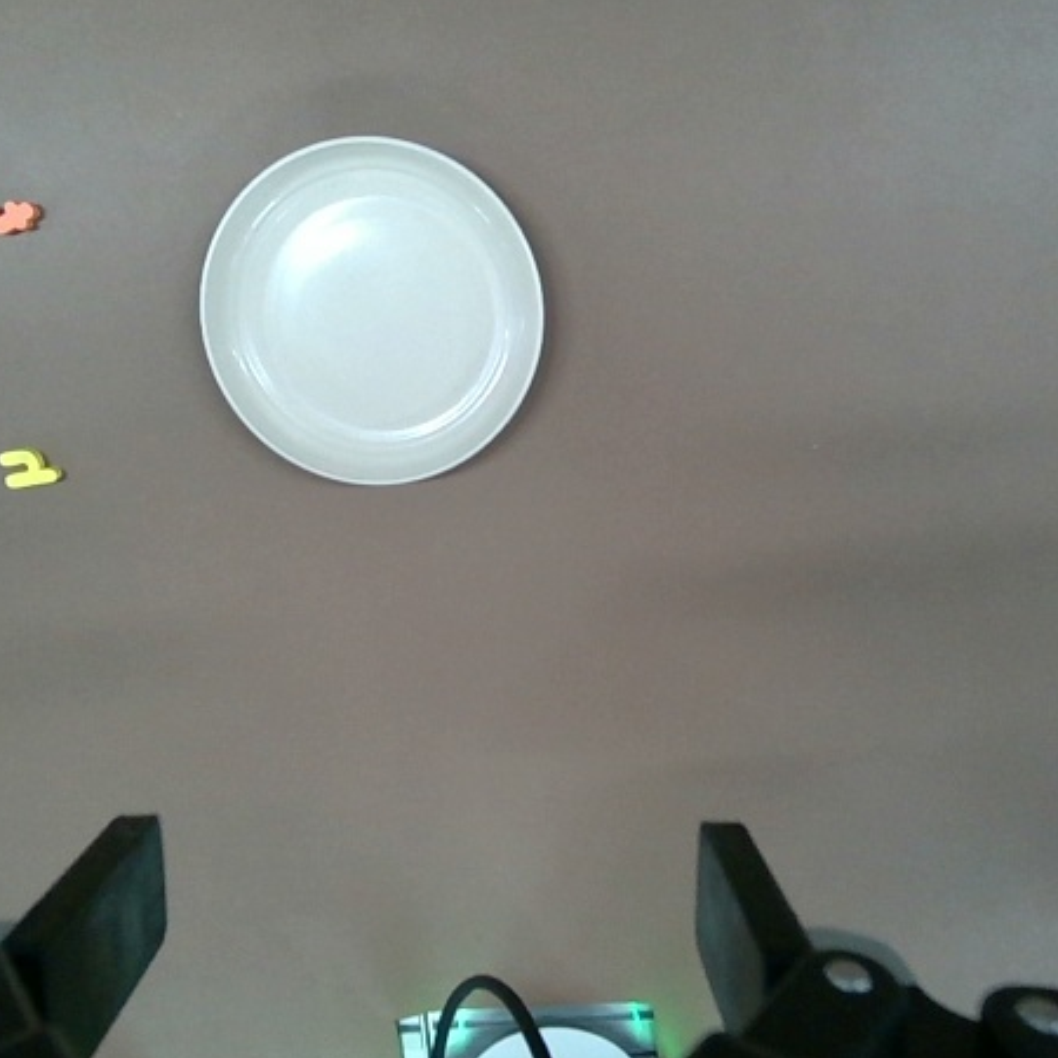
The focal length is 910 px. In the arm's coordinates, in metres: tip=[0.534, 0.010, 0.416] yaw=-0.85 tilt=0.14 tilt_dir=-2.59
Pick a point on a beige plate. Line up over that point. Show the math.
Beige plate: pixel (372, 311)
Where the gripper would land: (490, 439)
Gap right in the image ~ -0.069 m
Gap up in the image ~ 0.079 m
Image right, in the arm's axes = (cos(yaw), sin(yaw)) = (cos(-0.85), sin(-0.85)) = (0.660, -0.751)
Image up, in the arm's axes = (-sin(yaw), cos(yaw)) = (0.751, 0.660)
Move = gap right * image right + gap up * image up = -0.069 * (0.660, -0.751) + 0.079 * (0.751, 0.660) = (0.014, 0.104) m
New position = tip + move = (0.534, 0.010) + (0.014, 0.104) = (0.548, 0.114) m
Length of the move = sqrt(0.014**2 + 0.104**2) = 0.105 m
Lined up to begin with (within 0.02 m)? 0.105 >= 0.02, so no
